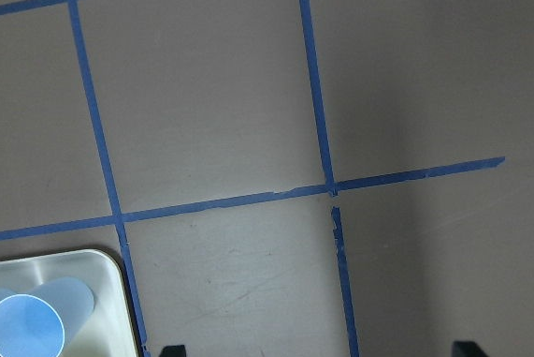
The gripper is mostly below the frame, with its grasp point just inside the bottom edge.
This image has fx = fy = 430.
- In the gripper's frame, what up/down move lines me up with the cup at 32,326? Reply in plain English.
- The up/down offset of the cup at 32,326 from the tool axis, in the gripper frame, is 118 mm down.
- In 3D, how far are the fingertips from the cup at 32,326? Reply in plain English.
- The gap from the gripper tips to the cup at 32,326 is around 430 mm.
